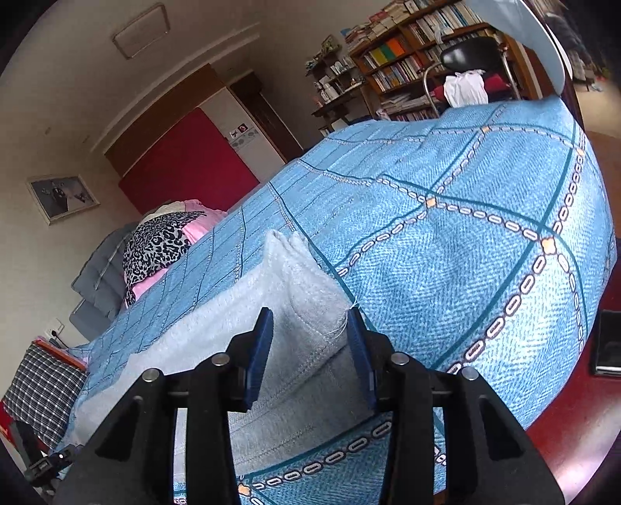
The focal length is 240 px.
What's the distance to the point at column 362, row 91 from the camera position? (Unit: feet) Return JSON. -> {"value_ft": 6.9}
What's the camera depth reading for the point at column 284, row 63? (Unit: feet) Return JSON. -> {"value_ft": 10.4}
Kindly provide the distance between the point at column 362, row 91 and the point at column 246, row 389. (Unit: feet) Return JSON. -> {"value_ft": 9.1}
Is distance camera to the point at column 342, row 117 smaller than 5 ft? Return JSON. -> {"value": false}
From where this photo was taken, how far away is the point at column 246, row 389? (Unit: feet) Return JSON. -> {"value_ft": 0.2}
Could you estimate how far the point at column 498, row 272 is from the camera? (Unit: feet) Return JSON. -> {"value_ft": 0.4}
